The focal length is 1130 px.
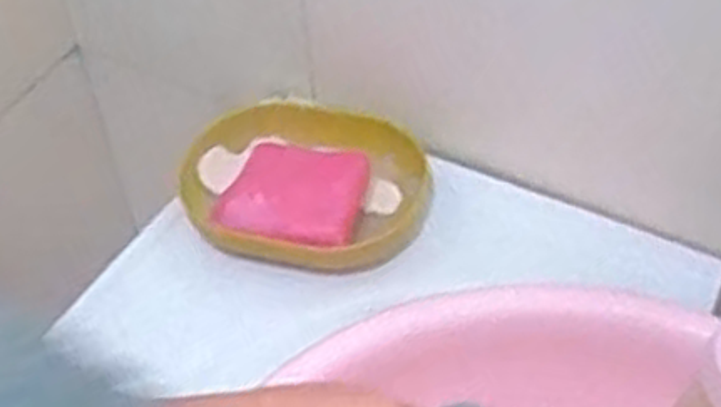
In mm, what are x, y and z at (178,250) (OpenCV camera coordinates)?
(-103, 26, 632)

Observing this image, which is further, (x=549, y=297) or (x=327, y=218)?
(x=327, y=218)

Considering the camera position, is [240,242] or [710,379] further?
[240,242]

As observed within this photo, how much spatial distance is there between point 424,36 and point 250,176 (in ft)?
0.42

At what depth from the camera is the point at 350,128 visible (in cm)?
64.4

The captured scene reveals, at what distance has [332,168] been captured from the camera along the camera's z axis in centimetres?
60.3

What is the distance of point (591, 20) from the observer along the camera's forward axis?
62.5 centimetres

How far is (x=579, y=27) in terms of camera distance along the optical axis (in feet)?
2.06

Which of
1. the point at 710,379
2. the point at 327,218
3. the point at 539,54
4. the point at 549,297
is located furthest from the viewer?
the point at 539,54

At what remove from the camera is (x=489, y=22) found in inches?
24.96

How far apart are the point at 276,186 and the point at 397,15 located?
0.396 ft

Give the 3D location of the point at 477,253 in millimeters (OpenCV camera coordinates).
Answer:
(64, 28, 626)

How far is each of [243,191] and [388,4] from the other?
0.13 metres

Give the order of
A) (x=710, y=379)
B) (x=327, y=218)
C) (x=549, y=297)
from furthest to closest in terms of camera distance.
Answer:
(x=327, y=218) → (x=549, y=297) → (x=710, y=379)

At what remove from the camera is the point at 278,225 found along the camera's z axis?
58.2cm

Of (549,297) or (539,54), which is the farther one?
(539,54)

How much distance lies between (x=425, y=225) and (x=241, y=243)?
10.4 cm

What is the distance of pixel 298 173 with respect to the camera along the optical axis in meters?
0.61

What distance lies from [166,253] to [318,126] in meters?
0.11

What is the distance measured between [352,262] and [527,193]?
109mm

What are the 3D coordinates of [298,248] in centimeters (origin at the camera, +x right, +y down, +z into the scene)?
(-3.2, 2.3, 58.2)

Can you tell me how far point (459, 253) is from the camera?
2.058 feet

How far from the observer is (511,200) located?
628mm
